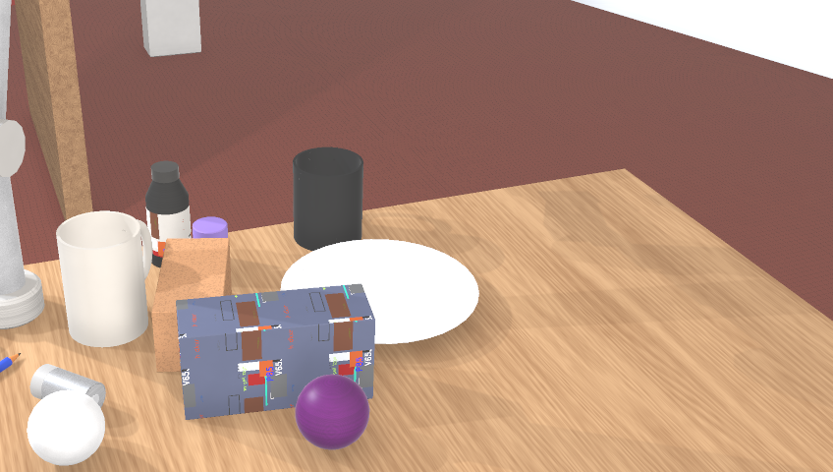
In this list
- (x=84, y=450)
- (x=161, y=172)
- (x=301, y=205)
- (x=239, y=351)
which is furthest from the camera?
(x=301, y=205)

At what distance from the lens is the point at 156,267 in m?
1.229

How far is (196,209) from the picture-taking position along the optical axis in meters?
2.909

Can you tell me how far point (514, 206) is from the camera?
140.7 centimetres

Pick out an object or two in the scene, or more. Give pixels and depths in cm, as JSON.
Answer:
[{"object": "ball", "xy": [66, 428], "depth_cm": 89.8}, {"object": "bottle", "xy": [166, 207], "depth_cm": 119.0}]

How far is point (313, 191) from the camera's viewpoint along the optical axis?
124.0 cm

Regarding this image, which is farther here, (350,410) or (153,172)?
(153,172)

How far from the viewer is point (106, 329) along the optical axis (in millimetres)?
1079

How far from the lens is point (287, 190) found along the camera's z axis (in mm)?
3037

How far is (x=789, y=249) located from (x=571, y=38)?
1.733 m

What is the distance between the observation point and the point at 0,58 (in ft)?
3.339

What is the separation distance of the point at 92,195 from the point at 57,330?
6.332 ft

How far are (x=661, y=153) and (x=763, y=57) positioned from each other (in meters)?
1.140

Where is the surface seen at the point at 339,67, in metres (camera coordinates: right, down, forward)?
(-0.282, -0.617, 3.930)

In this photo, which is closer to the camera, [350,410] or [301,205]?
[350,410]

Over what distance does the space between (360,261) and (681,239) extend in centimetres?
41.1

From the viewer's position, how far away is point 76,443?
0.902 metres

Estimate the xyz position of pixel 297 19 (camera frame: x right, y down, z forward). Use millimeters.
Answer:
(-489, -888, 4403)
